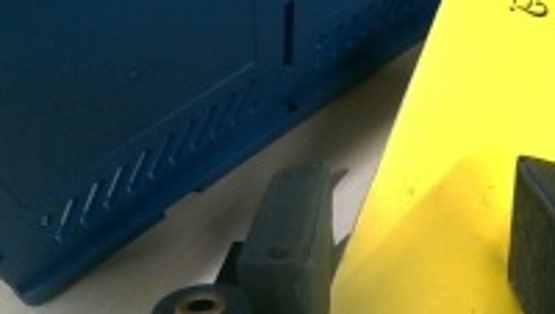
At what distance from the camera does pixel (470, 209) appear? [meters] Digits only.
0.095
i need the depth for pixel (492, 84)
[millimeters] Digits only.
109
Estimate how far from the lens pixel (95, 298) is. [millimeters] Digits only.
155
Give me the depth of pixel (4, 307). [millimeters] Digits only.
154
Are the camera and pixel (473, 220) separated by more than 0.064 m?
yes
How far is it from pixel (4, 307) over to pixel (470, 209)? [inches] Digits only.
4.6
